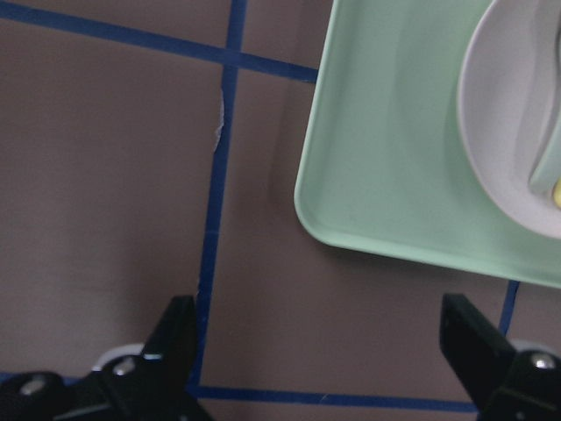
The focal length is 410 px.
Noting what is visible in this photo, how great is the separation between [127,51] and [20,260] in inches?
5.92

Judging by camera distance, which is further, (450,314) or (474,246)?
(474,246)

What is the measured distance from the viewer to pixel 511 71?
0.296 m

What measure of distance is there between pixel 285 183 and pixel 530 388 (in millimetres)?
210

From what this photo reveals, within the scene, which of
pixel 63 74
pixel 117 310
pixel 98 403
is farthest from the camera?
pixel 117 310

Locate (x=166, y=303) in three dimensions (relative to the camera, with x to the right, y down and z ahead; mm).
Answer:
(-83, 65, 283)

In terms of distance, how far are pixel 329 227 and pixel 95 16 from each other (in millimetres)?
202

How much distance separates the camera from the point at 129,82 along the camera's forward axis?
0.850 ft

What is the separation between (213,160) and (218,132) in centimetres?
1.9

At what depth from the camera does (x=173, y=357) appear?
118 mm

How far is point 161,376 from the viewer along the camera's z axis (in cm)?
10.9

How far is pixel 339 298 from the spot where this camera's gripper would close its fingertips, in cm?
15.0

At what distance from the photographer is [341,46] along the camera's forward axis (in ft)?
0.909

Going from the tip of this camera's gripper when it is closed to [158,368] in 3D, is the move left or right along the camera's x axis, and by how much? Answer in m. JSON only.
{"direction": "left", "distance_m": 0.046}

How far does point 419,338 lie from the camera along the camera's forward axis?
320mm

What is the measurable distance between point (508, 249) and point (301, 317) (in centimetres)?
17.1

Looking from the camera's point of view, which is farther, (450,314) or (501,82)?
(501,82)

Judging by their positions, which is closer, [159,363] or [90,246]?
[159,363]

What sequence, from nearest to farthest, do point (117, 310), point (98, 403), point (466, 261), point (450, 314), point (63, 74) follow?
point (98, 403), point (450, 314), point (63, 74), point (117, 310), point (466, 261)

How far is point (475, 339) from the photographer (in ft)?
0.385

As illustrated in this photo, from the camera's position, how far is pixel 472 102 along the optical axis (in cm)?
28.9

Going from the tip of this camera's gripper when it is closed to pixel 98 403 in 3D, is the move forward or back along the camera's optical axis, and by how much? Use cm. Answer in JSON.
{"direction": "back", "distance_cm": 6.8}

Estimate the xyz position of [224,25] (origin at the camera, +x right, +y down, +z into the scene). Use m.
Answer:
(-0.040, -0.118, 0.264)

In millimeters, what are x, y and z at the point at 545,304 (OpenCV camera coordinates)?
(211, 78, 334)

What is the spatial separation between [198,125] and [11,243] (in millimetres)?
141

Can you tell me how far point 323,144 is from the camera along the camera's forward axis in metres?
0.284

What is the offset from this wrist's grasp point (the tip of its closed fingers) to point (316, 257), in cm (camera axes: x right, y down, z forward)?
(1.0, -0.4, 13.7)
